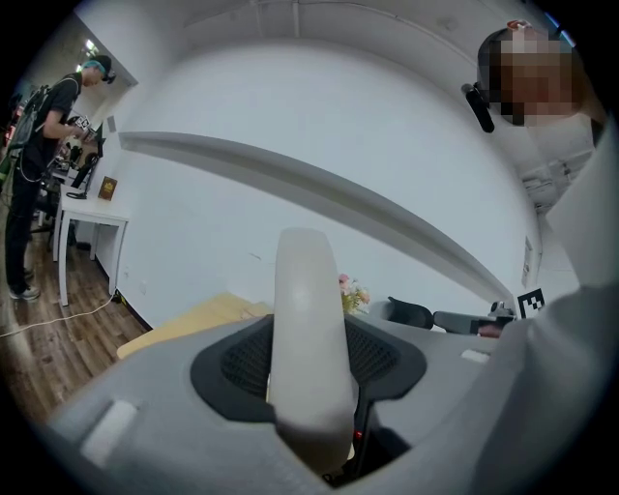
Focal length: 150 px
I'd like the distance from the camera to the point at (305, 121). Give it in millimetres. ~650mm
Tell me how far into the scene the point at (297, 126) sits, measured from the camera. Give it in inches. ~25in
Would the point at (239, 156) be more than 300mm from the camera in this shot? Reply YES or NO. YES
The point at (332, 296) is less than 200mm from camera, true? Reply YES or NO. YES
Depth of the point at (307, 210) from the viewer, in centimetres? ~79cm
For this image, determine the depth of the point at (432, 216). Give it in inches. ~25in
